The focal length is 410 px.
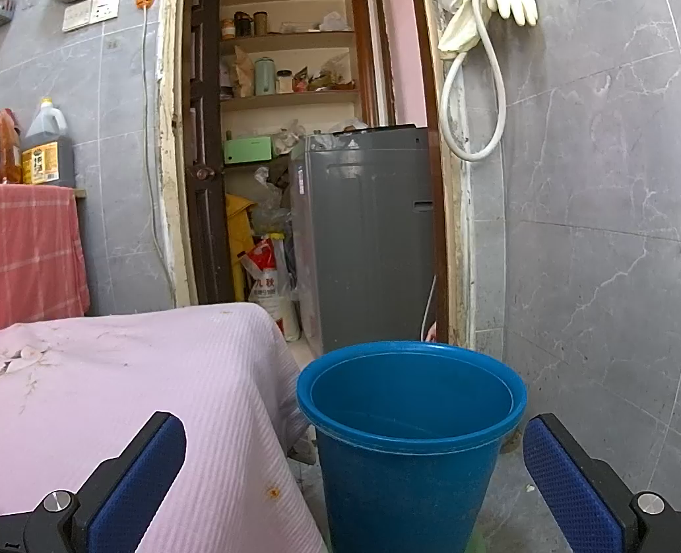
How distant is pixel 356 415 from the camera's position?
55.7 centimetres

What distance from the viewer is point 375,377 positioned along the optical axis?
0.564m

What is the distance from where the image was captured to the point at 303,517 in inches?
11.93

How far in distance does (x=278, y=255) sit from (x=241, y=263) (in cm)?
17.7

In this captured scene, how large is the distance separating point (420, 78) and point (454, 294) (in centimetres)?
101.6

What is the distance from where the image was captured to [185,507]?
6.99 inches

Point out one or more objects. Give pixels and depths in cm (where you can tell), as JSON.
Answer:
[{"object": "blue bucket", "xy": [410, 465], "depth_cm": 33.7}, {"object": "pink cloth", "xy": [103, 452]}, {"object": "hose", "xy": [501, 101], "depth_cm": 83.6}]

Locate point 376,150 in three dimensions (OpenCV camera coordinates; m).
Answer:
(0.118, -0.420, 1.308)

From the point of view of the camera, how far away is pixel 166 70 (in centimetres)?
83.8

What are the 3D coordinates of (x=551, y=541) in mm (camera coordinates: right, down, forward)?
(398, 495, 568)

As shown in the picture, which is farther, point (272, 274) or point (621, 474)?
point (272, 274)

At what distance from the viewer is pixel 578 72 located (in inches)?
24.04

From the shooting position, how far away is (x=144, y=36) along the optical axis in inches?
31.64

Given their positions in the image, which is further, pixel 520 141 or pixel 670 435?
pixel 520 141

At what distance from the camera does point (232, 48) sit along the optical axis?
77.73 inches

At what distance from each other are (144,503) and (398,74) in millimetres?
2055

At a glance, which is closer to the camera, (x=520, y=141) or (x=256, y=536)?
(x=256, y=536)

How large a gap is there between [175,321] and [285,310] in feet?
4.679
